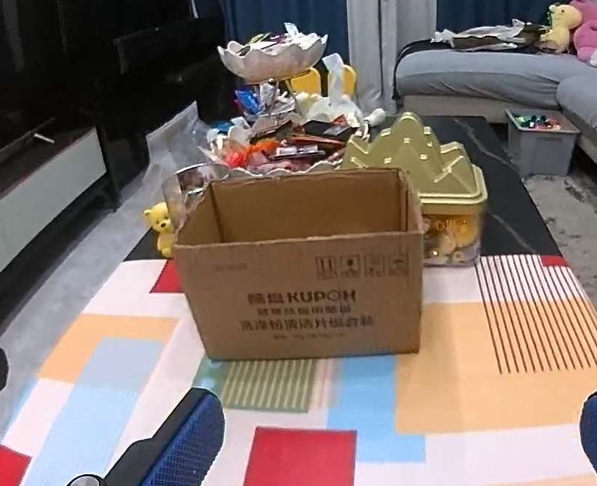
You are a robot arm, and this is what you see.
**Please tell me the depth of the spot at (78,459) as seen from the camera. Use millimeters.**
approx. 393 millimetres

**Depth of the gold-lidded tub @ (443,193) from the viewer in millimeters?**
approx. 535 millimetres

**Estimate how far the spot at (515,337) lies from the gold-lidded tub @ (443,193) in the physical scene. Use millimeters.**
approx. 197 millimetres

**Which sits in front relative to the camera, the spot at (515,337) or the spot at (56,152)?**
the spot at (515,337)

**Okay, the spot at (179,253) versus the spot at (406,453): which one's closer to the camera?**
the spot at (406,453)

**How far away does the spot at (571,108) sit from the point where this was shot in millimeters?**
approx. 1546 millimetres

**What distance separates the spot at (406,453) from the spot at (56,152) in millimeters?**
approx. 1697 millimetres

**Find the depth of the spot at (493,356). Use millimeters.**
approx. 434 millimetres

